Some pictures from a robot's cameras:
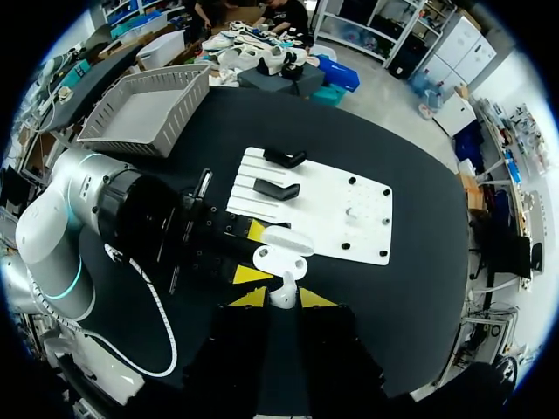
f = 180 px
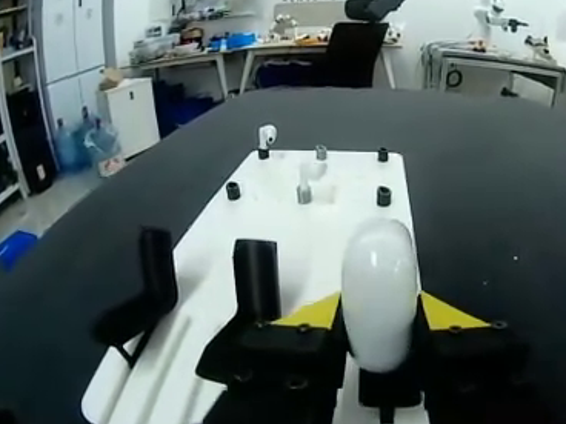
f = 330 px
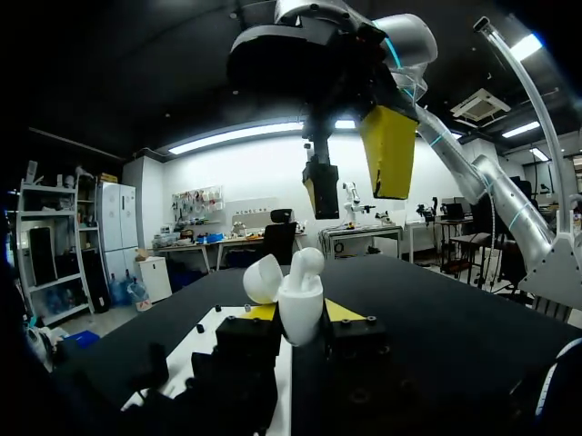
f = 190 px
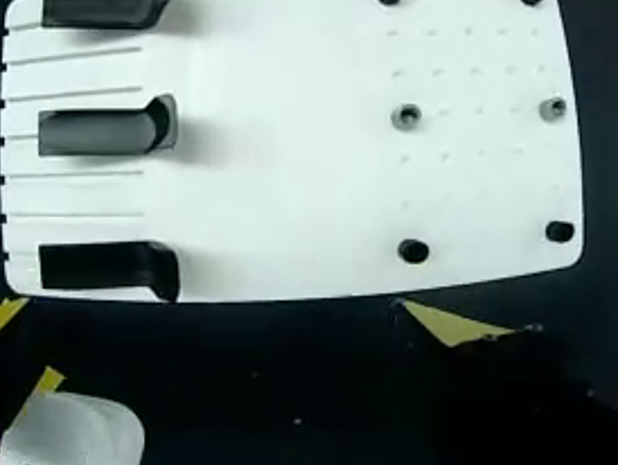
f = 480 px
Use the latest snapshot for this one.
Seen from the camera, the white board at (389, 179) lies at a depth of 8.5 in.
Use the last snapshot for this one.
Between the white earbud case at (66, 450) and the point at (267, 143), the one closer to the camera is the white earbud case at (66, 450).
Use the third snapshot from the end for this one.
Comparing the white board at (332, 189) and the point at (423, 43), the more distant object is the point at (423, 43).
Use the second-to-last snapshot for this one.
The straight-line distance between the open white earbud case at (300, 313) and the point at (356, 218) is 109.9 in.
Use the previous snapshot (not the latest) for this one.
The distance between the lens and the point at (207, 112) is 104.9 in.
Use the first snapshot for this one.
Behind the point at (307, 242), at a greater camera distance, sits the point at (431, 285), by 5.8 in.
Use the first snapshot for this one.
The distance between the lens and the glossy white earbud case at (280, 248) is 6.5 in.
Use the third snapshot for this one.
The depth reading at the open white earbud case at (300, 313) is 3.7 in.
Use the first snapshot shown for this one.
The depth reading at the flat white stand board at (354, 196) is 12.4 in.
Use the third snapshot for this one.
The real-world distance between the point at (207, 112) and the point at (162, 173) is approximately 65.4 in.
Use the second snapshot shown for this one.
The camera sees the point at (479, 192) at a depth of 9.6 in.
